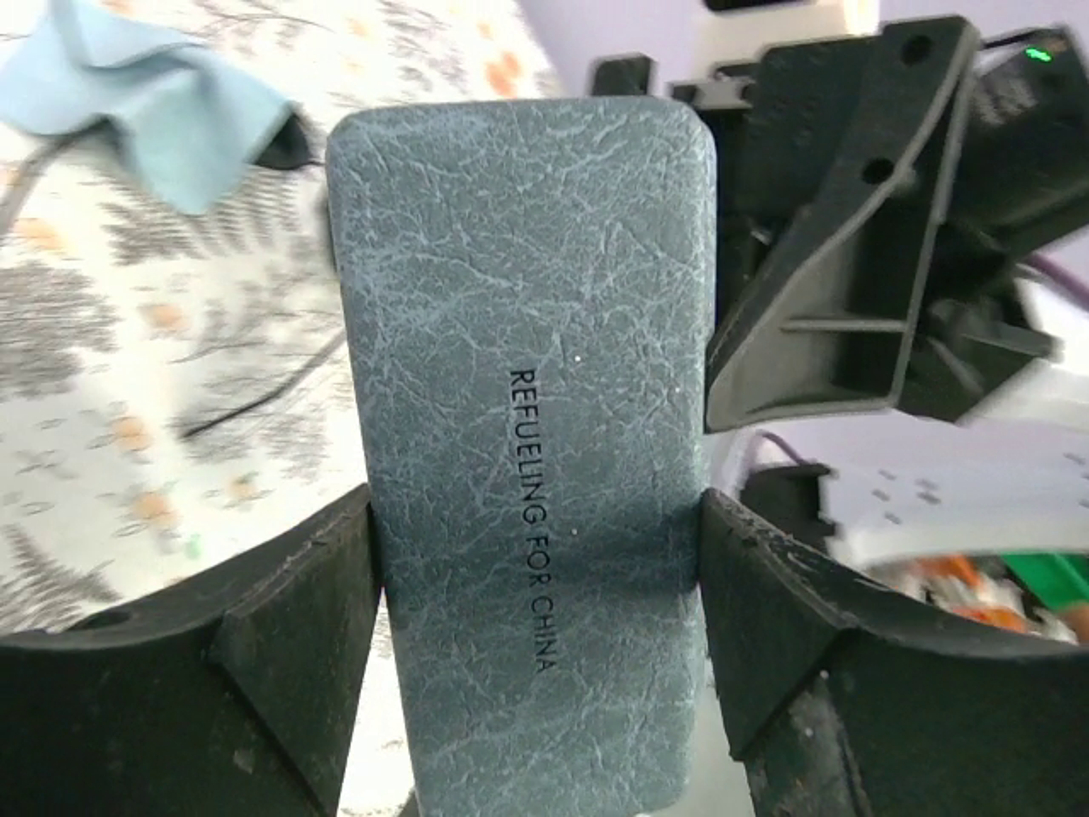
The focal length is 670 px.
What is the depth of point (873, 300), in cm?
18.6
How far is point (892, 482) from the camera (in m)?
0.47
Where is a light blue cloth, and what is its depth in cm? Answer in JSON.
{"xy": [191, 118], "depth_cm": 33.4}
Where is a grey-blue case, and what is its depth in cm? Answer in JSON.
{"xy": [523, 245], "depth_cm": 11.4}
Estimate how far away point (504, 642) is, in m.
0.14
